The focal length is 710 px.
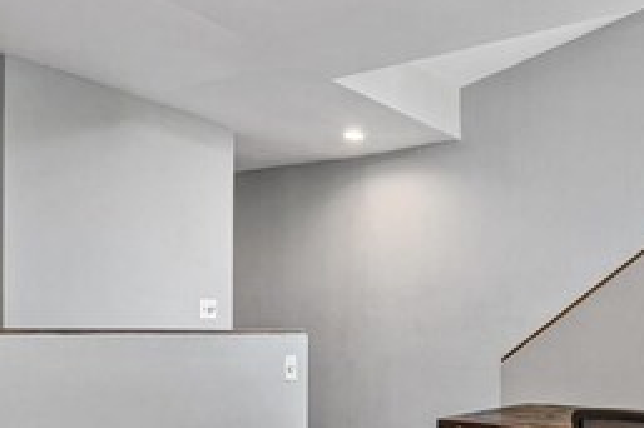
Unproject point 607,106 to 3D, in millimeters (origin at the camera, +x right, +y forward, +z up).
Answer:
(1784, 4429, 647)

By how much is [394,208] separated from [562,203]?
4.36ft

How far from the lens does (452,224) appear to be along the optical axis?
199 inches

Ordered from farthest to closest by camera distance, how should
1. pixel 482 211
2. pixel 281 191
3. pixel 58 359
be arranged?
pixel 281 191 → pixel 482 211 → pixel 58 359

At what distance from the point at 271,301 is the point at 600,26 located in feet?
10.8

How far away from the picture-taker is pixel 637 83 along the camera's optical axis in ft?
14.2

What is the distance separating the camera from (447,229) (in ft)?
16.7

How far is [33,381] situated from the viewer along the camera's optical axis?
2805mm

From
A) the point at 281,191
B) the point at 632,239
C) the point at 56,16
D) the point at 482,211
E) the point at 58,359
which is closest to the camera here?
the point at 58,359

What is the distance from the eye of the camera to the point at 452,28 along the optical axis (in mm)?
3278

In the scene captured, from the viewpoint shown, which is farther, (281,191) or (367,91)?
(281,191)

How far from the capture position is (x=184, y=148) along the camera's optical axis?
4.77 meters

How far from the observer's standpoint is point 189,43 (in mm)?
3710

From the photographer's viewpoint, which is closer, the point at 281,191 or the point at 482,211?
the point at 482,211

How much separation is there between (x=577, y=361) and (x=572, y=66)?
2352mm

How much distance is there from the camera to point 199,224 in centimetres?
478

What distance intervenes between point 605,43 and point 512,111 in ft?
2.31

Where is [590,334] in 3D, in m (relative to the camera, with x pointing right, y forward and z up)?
(1.17, 2.95, -0.52)

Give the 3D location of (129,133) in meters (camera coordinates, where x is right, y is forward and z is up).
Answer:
(-1.10, 4.47, 0.42)

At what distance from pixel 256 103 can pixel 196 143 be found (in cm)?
58

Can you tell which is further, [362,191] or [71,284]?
[362,191]

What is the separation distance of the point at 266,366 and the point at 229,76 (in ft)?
5.15

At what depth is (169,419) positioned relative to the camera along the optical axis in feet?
10.6
